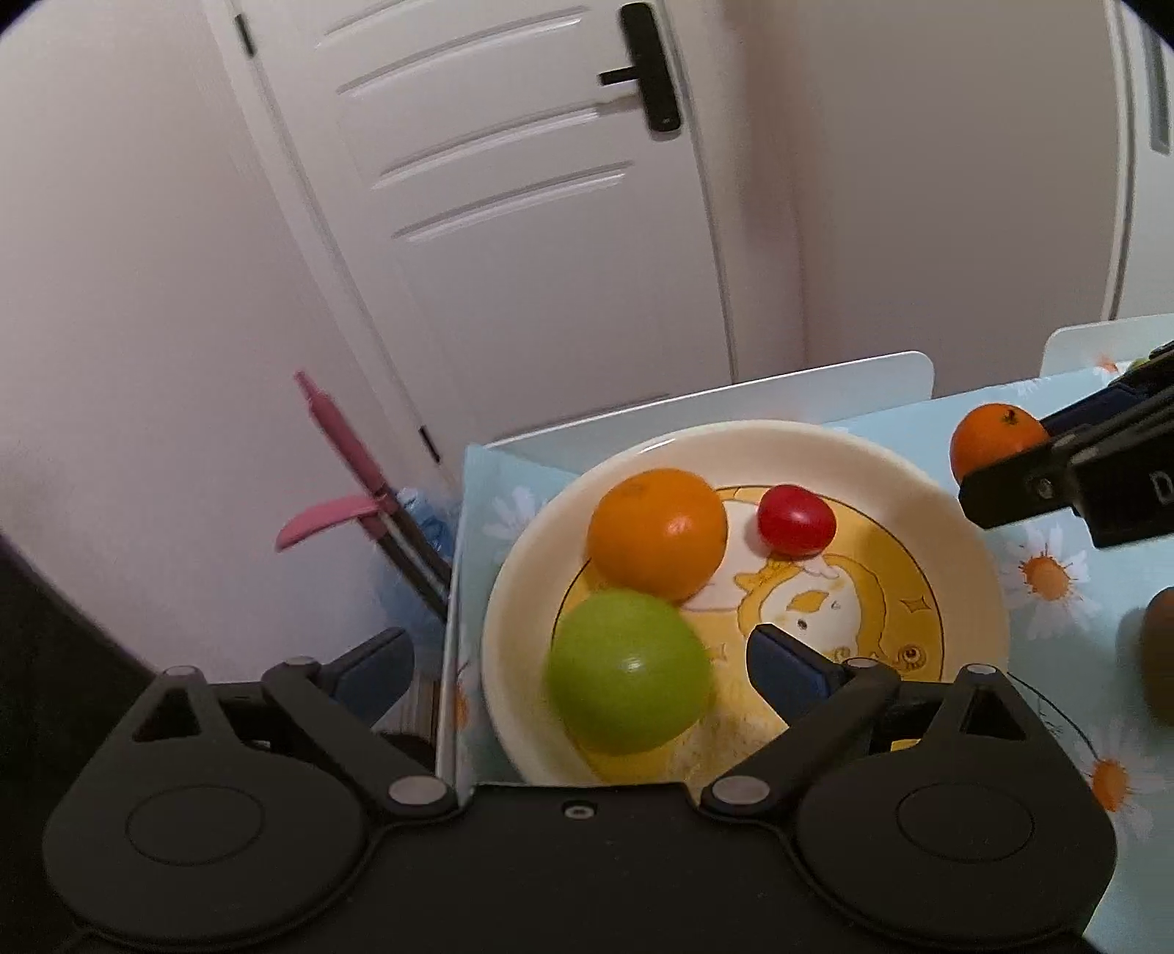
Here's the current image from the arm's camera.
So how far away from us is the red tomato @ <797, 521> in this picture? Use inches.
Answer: Around 8.4 inches.
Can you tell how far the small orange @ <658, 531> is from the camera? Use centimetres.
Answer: I'd estimate 20.5 centimetres.
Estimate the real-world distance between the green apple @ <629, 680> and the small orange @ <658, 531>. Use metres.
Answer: Approximately 0.065 metres.
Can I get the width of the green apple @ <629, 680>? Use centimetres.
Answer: Somewhere near 5.0 centimetres.
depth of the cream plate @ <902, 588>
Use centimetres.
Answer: Somewhere near 19.9 centimetres.
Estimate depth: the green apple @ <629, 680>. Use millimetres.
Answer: 159 millimetres, roughly.
